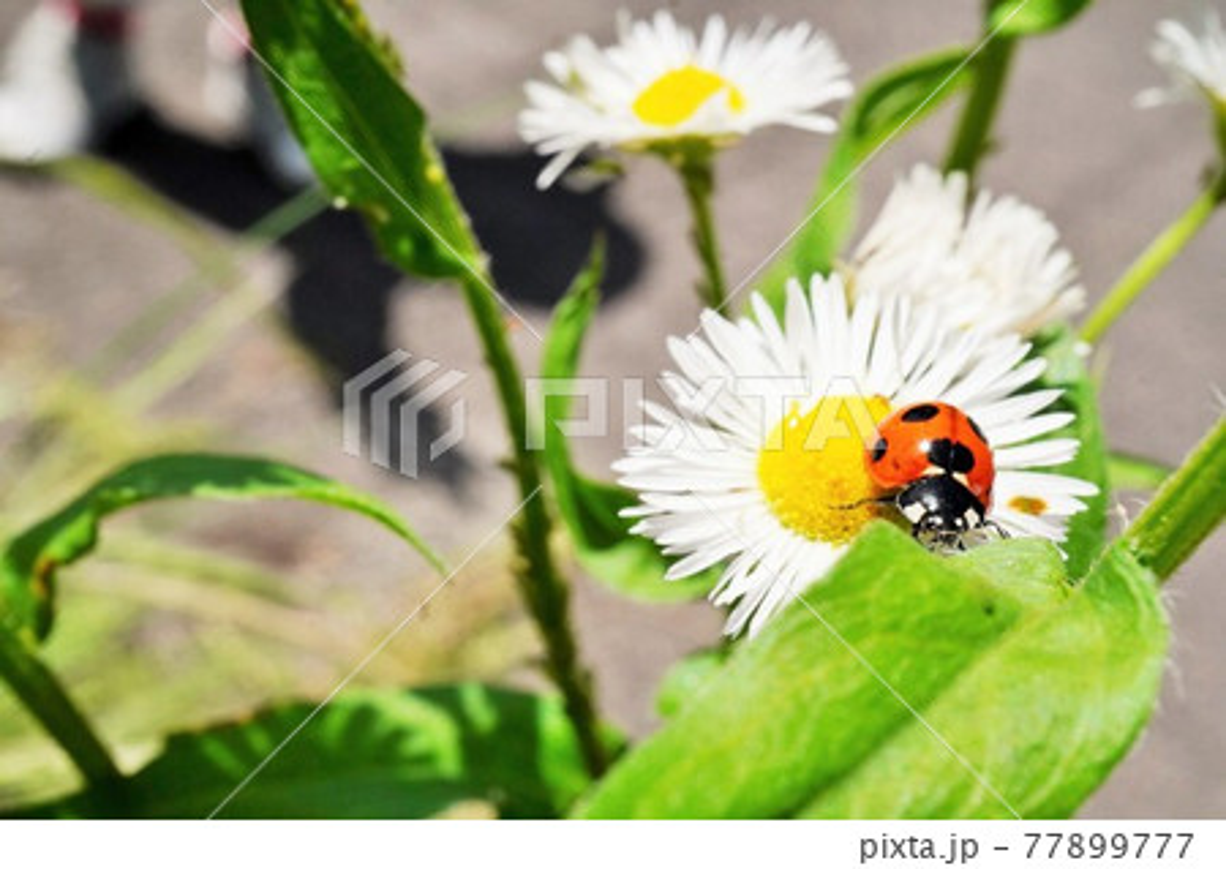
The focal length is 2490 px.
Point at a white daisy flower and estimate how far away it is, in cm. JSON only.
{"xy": [818, 429], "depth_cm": 12.2}
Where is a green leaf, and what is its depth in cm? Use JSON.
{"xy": [360, 761], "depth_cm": 14.3}
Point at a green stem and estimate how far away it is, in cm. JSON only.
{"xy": [535, 529], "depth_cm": 13.1}
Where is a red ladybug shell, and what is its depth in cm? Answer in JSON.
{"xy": [933, 448], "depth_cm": 11.3}
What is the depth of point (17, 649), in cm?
12.8
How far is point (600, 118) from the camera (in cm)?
14.2
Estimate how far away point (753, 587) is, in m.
0.116
